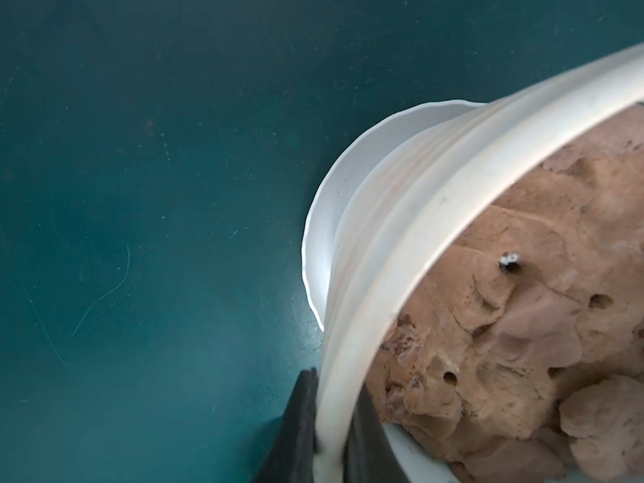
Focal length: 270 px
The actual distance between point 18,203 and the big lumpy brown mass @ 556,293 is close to 14.9 inches.
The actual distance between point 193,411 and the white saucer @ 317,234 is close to 8.8 inches.
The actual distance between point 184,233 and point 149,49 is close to 5.2 inches.
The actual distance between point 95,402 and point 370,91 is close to 15.1 inches.
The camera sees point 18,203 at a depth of 9.4 inches.
